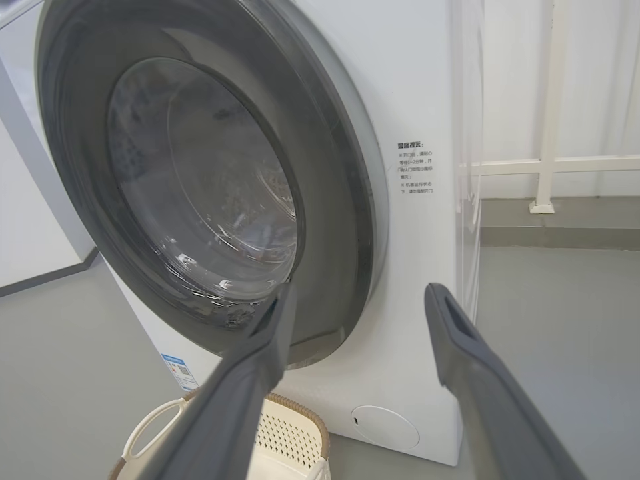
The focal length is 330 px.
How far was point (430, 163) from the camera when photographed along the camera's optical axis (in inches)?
9.83

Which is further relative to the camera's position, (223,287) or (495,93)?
(495,93)

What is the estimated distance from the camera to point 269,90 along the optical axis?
0.240 meters

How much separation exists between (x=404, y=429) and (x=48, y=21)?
619 mm

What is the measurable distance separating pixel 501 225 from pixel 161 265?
2.886 feet

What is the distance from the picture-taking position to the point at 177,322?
493 millimetres

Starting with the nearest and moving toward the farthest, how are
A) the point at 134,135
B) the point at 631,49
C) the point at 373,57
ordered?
the point at 373,57
the point at 134,135
the point at 631,49

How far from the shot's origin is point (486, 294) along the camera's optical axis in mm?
778

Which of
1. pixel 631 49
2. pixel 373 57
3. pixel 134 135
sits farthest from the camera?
pixel 631 49

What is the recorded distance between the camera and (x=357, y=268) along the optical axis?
27.7 cm

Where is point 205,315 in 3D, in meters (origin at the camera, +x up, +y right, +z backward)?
(-0.102, -0.157, -0.460)

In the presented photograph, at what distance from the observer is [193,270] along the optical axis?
0.489 metres

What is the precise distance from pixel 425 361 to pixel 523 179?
85.7 cm

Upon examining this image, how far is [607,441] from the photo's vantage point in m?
0.427

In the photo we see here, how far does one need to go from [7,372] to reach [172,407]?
29.49 inches

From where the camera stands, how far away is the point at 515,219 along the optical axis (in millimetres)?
922

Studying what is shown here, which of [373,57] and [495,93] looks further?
[495,93]

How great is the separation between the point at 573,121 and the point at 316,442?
3.312 ft

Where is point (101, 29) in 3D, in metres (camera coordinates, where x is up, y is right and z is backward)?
(0.191, -0.199, -0.300)

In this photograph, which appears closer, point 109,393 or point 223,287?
point 223,287

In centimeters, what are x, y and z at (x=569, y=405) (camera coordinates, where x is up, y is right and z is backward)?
(-27.3, 40.8, -49.0)

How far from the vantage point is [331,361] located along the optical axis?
43.3 centimetres

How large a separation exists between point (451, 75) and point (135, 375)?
0.907 metres
